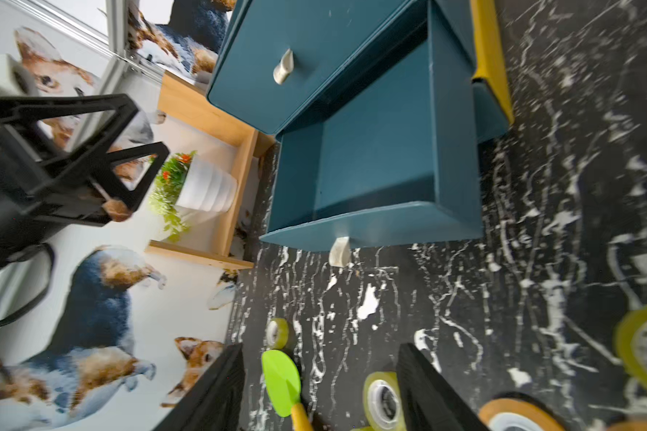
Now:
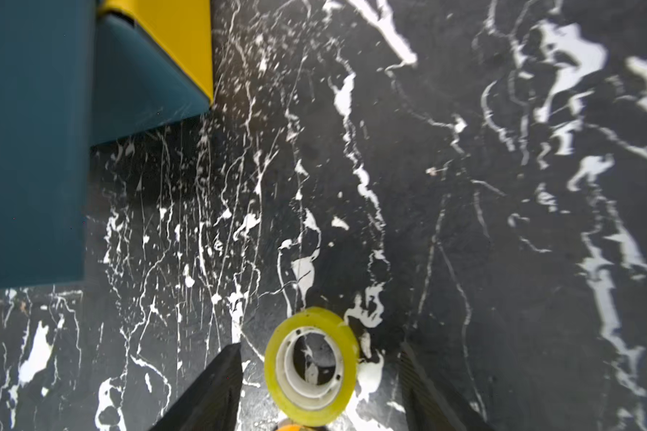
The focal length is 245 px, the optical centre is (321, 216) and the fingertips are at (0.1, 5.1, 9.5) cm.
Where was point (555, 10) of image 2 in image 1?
out of view
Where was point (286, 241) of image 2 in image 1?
[622, 236]
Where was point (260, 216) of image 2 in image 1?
[580, 212]
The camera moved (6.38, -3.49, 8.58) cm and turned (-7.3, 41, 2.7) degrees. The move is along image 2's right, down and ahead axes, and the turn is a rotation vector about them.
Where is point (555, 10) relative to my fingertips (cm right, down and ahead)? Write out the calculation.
Same point in image 1: out of view, so can't triangulate
Estimated depth ≈ 14.1 cm
Right of the camera ≈ 13.6 cm
Down from the camera ≈ -11.1 cm
From the fingertips = (right, down, depth) - fingertips = (13.6, -11.1, 14.1) - (0.1, 5.1, 9.5) = (13.5, -16.2, 4.6) cm
Would the fingertips close on that exact spot? no
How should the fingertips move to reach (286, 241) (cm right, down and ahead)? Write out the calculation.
Same point in image 1: (622, 236)
Lens distortion: small
Without the rotation = (622, 236) rotated by (7.3, -41, -2.7) degrees = (363, 196)
Parallax in x = 363 - 286 = 77 px
Pixels from centre = 363 - 321 = 42 px
Depth = (focal length * move right - pixels from centre * move ahead) / parallax = (245 * 6.38 - 42 * 8.58) / 77 = (1563.1 - 360.36) / 77 = 1202.74 / 77 = 15.6 cm
Right of the camera = (x - centre x) * depth / focal length = (286 - 321) * 15.6 / 245 = -2.2 cm
Down from the camera = (y - centre y) * depth / focal length = (241 - 216) * 15.6 / 245 = 1.6 cm
From the fingertips = (right, down, depth) - fingertips = (-2.2, 1.6, 15.6) - (0.1, 5.1, 9.5) = (-2.3, -3.5, 6.1) cm
Would the fingertips close on that exact spot? no
